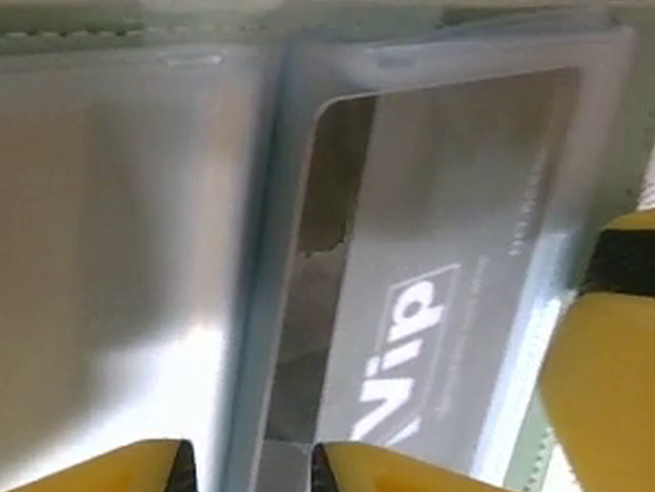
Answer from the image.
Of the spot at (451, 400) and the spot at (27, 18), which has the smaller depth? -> the spot at (27, 18)
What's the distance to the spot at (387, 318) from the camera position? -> 4.7 inches
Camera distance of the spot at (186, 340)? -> 4.1 inches
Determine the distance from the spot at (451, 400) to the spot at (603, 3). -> 2.6 inches
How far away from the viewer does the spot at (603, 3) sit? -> 5.4 inches
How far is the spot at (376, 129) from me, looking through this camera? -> 4.0 inches
